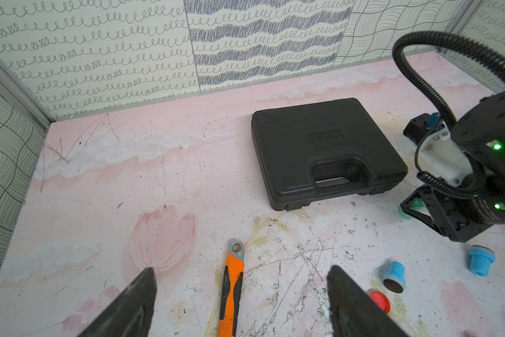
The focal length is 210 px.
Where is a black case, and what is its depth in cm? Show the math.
Location: (323, 142)
Edge pixels: (259, 163), (386, 139)
Size in pixels = √((386 - 259)² + (163 - 139)²) = 129 px
True size ≈ 23.3 cm
Distance from the camera = focal length · true size / size in pixels = 210 · 23.3 / 129 = 37.9 cm
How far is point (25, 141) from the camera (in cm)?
48.0
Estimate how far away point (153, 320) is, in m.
0.29
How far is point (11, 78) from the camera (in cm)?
44.7
